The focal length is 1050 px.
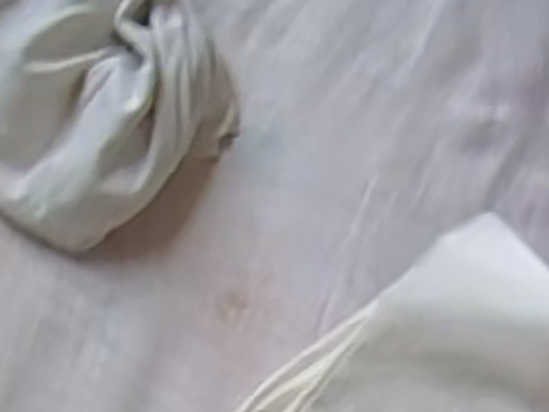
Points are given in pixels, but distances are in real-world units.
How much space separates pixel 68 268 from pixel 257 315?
0.357ft

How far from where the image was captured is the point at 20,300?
0.578 meters

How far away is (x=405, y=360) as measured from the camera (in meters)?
0.496

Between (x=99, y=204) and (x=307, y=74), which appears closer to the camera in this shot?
(x=99, y=204)

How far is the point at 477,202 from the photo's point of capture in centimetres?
62.2

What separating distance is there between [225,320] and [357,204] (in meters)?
0.103

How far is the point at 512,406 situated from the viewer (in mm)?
476

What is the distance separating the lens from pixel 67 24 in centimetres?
60.3

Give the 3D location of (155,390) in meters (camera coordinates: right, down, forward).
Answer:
(-0.064, 0.099, 0.567)

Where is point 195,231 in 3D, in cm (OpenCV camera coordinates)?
(-4.6, 1.4, 60.4)

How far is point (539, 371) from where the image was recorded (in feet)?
1.540

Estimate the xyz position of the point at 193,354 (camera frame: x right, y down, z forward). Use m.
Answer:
(-0.044, 0.081, 0.577)

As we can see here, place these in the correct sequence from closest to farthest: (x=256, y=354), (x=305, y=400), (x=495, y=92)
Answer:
1. (x=305, y=400)
2. (x=256, y=354)
3. (x=495, y=92)

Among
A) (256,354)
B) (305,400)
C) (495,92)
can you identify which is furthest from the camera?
(495,92)

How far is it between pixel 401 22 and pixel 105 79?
0.194 m

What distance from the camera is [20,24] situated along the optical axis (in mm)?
594

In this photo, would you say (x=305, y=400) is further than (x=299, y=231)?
No

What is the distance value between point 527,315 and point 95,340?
0.232 metres

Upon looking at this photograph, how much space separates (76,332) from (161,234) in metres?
0.073

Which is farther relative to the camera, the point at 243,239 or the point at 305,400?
the point at 243,239

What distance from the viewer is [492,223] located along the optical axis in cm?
49.7

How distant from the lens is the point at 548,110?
644 millimetres

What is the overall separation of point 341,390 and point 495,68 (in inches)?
9.56
